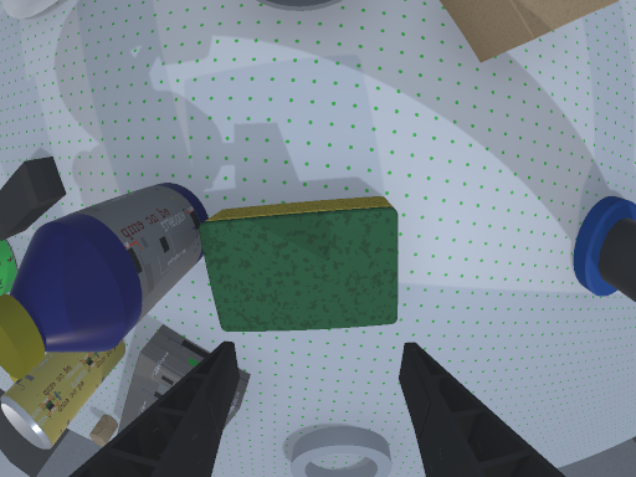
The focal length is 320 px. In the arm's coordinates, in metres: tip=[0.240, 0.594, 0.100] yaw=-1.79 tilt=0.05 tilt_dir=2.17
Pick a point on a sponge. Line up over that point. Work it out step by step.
Sponge: pixel (303, 265)
Where the gripper would land: (324, 279)
Offset right in the image ~ -0.012 m
Offset up in the image ~ 0.009 m
Image right, in the arm's axes = (cos(yaw), sin(yaw)) = (cos(-1.79), sin(-1.79)) = (-0.217, -0.976)
Image up, in the arm's axes = (-sin(yaw), cos(yaw)) = (0.976, -0.217)
Move = offset right * image right + offset up * image up = -0.012 * (-0.217, -0.976) + 0.009 * (0.976, -0.217) = (0.011, 0.010) m
New position = tip + move = (0.240, 0.594) + (0.011, 0.010) = (0.251, 0.604) m
Distance to move = sqrt(0.011**2 + 0.010**2) = 0.015 m
Lined up already (within 0.02 m)? 0.015 < 0.02, so yes
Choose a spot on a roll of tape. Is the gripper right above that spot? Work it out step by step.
Roll of tape: pixel (340, 444)
Where the gripper would land: (324, 279)
Offset right in the image ~ 0.018 m
Offset up in the image ~ -0.181 m
Image right, in the arm's axes = (cos(yaw), sin(yaw)) = (cos(-1.79), sin(-1.79)) = (-0.217, -0.976)
Image up, in the arm's axes = (-sin(yaw), cos(yaw)) = (0.976, -0.217)
Move = offset right * image right + offset up * image up = 0.018 * (-0.217, -0.976) + (-0.181) * (0.976, -0.217) = (-0.181, 0.022) m
New position = tip + move = (0.240, 0.594) + (-0.181, 0.022) = (0.059, 0.616) m
Distance to move = sqrt((-0.181)**2 + 0.022**2) = 0.182 m
Lined up (within 0.02 m)? 0.182 >= 0.02, so no
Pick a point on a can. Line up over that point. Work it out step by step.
Can: pixel (56, 393)
Where the gripper would land: (324, 279)
Offset right in the image ~ -0.192 m
Offset up in the image ~ -0.080 m
Image right, in the arm's axes = (cos(yaw), sin(yaw)) = (cos(-1.79), sin(-1.79)) = (-0.217, -0.976)
Image up, in the arm's axes = (-sin(yaw), cos(yaw)) = (0.976, -0.217)
Move = offset right * image right + offset up * image up = -0.192 * (-0.217, -0.976) + (-0.080) * (0.976, -0.217) = (-0.036, 0.205) m
New position = tip + move = (0.240, 0.594) + (-0.036, 0.205) = (0.204, 0.799) m
Distance to move = sqrt((-0.036)**2 + 0.205**2) = 0.208 m
Lined up already (within 0.02 m)? 0.208 >= 0.02, so no
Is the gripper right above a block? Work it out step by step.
Block: pixel (29, 195)
Where the gripper would land: (324, 279)
Offset right in the image ~ -0.235 m
Offset up in the image ~ 0.054 m
Image right, in the arm's axes = (cos(yaw), sin(yaw)) = (cos(-1.79), sin(-1.79)) = (-0.217, -0.976)
Image up, in the arm's axes = (-sin(yaw), cos(yaw)) = (0.976, -0.217)
Move = offset right * image right + offset up * image up = -0.235 * (-0.217, -0.976) + 0.054 * (0.976, -0.217) = (0.104, 0.218) m
New position = tip + move = (0.240, 0.594) + (0.104, 0.218) = (0.344, 0.812) m
Distance to move = sqrt(0.104**2 + 0.218**2) = 0.242 m
Lined up (within 0.02 m)? 0.242 >= 0.02, so no
